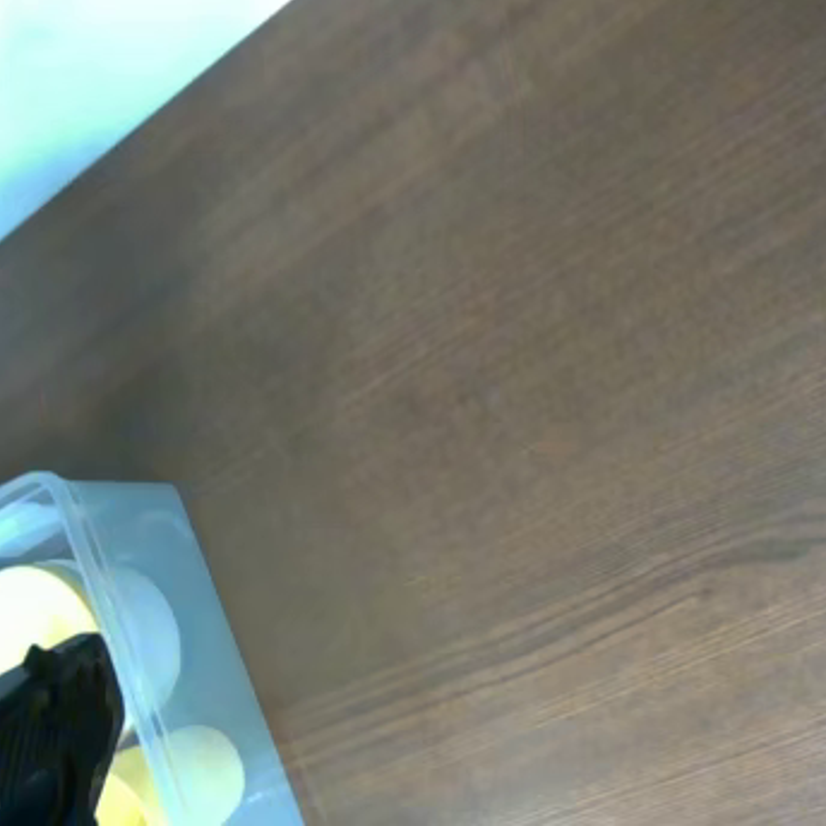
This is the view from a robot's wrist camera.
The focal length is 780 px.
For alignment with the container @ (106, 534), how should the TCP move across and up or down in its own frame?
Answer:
To line the gripper up with the container @ (106, 534) in its own frame, it should move 208mm to the left and 170mm down.
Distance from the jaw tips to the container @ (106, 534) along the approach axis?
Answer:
Along the tool axis, the container @ (106, 534) sits beyond the tool tip by 271mm.
